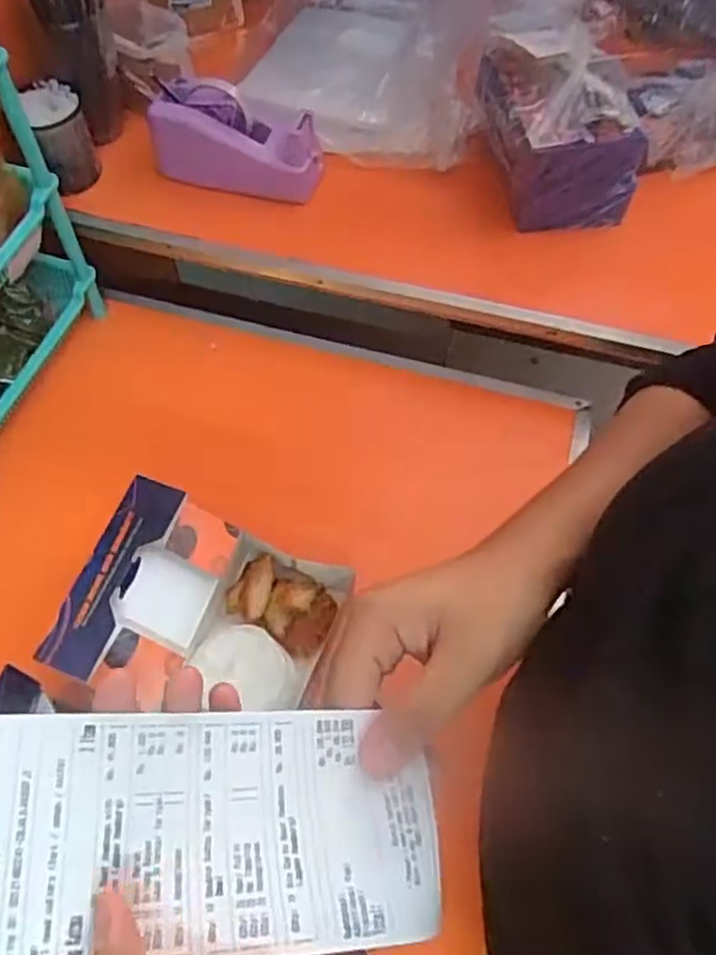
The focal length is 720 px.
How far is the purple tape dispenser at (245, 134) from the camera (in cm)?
82.1
